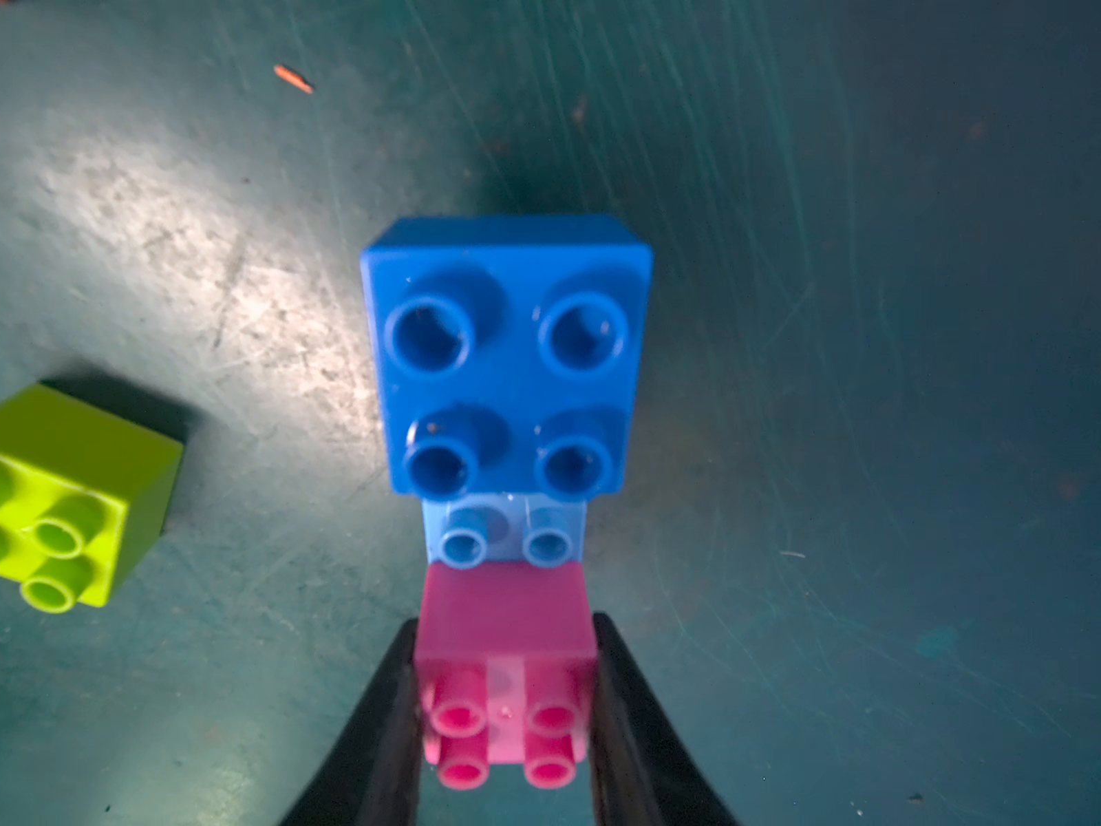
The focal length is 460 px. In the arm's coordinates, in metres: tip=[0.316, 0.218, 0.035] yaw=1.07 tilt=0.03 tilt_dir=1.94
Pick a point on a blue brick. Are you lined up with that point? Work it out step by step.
Blue brick: at (508, 359)
Where the gripper would land: (516, 670)
Error right in the picture ~ -0.004 m
Error up in the picture ~ 0.065 m
Picture right, in the arm's axes = (cos(yaw), sin(yaw)) = (cos(1.07), sin(1.07)) = (0.480, 0.877)
Picture up, in the arm's axes = (-sin(yaw), cos(yaw)) = (-0.877, 0.480)
Move = error right * picture right + error up * picture up = -0.004 * (0.480, 0.877) + 0.065 * (-0.877, 0.480) = (-0.059, 0.028) m
New position = tip + move = (0.316, 0.218) + (-0.059, 0.028) = (0.257, 0.246) m
Length of the move = sqrt((-0.059)**2 + 0.028**2) = 0.065 m
Lined up (within 0.02 m)? 0.065 >= 0.02, so no
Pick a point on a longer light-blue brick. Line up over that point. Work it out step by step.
Longer light-blue brick: at (504, 531)
Where the gripper would land: (516, 670)
Error right in the picture ~ -0.003 m
Error up in the picture ~ 0.030 m
Picture right, in the arm's axes = (cos(yaw), sin(yaw)) = (cos(1.07), sin(1.07)) = (0.480, 0.877)
Picture up, in the arm's axes = (-sin(yaw), cos(yaw)) = (-0.877, 0.480)
Move = error right * picture right + error up * picture up = -0.003 * (0.480, 0.877) + 0.030 * (-0.877, 0.480) = (-0.028, 0.012) m
New position = tip + move = (0.316, 0.218) + (-0.028, 0.012) = (0.288, 0.230) m
Length of the move = sqrt((-0.028)**2 + 0.012**2) = 0.030 m
Lined up to begin with (within 0.02 m)? 0.030 >= 0.02, so no
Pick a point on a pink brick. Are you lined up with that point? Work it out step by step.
Pink brick: at (504, 614)
Where the gripper would land: (516, 670)
Error right in the picture ~ -0.003 m
Error up in the picture ~ 0.021 m
Picture right, in the arm's axes = (cos(yaw), sin(yaw)) = (cos(1.07), sin(1.07)) = (0.480, 0.877)
Picture up, in the arm's axes = (-sin(yaw), cos(yaw)) = (-0.877, 0.480)
Move = error right * picture right + error up * picture up = -0.003 * (0.480, 0.877) + 0.021 * (-0.877, 0.480) = (-0.020, 0.007) m
New position = tip + move = (0.316, 0.218) + (-0.020, 0.007) = (0.296, 0.225) m
Length of the move = sqrt((-0.020)**2 + 0.007**2) = 0.021 m
Lined up (within 0.02 m)? 0.021 >= 0.02, so no
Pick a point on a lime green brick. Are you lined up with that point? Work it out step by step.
Lime green brick: at (50, 493)
Where the gripper would land: (516, 670)
Error right in the picture ~ -0.088 m
Error up in the picture ~ 0.034 m
Picture right, in the arm's axes = (cos(yaw), sin(yaw)) = (cos(1.07), sin(1.07)) = (0.480, 0.877)
Picture up, in the arm's axes = (-sin(yaw), cos(yaw)) = (-0.877, 0.480)
Move = error right * picture right + error up * picture up = -0.088 * (0.480, 0.877) + 0.034 * (-0.877, 0.480) = (-0.072, -0.061) m
New position = tip + move = (0.316, 0.218) + (-0.072, -0.061) = (0.244, 0.157) m
Length of the move = sqrt((-0.072)**2 + (-0.061)**2) = 0.094 m
Lined up (within 0.02 m)? 0.094 >= 0.02, so no
